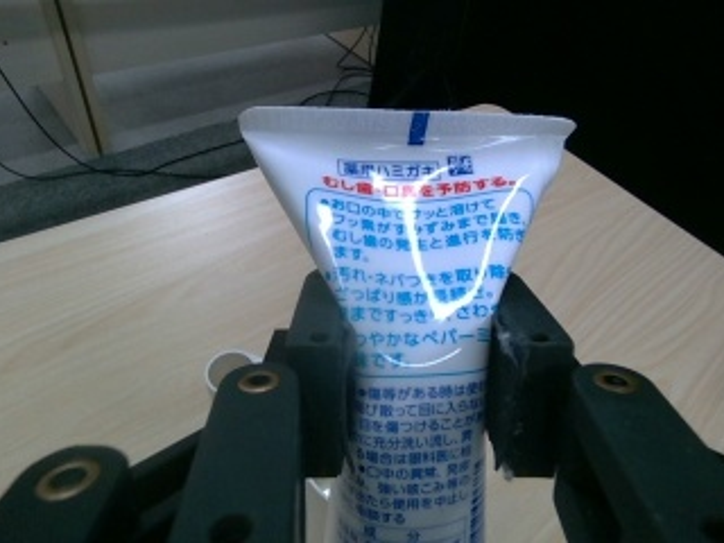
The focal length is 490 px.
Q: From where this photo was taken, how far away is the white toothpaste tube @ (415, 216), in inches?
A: 3.4 inches
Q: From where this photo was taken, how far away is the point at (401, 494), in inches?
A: 3.3 inches
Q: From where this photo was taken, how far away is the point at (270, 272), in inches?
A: 14.9 inches
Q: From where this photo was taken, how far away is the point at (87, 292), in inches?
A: 13.5 inches
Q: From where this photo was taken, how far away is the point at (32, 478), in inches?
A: 2.2 inches
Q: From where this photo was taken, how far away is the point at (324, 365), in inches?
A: 3.0 inches
